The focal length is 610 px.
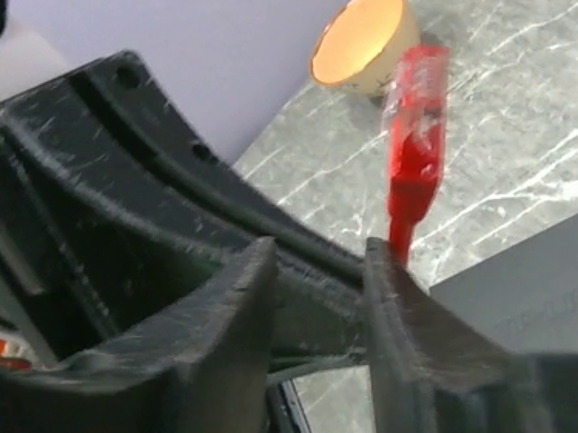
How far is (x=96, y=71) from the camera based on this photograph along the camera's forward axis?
0.580 ft

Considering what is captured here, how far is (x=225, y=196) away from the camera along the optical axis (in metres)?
0.176

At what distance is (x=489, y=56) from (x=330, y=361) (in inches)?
16.11

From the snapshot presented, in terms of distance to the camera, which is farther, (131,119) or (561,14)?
(561,14)

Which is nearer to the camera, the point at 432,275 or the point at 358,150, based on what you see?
the point at 432,275

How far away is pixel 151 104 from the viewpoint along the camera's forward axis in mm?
185

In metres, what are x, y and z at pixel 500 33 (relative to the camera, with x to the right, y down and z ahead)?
(0.182, -0.159, 0.502)

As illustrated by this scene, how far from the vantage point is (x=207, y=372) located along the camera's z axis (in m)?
0.076

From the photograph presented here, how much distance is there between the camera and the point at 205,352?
8.0cm

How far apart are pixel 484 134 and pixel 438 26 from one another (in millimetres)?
161

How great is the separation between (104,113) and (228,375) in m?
0.112

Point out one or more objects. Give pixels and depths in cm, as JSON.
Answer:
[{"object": "plug", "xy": [416, 134], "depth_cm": 9.6}]

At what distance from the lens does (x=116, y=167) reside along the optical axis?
0.550ft

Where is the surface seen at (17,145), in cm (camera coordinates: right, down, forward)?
(-7.0, -1.9, 16.1)

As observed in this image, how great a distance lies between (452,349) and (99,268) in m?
0.121

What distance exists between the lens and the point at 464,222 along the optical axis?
1.450 feet

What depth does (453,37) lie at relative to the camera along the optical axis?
0.547m

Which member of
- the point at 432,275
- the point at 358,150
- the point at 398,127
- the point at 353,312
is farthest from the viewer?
the point at 358,150
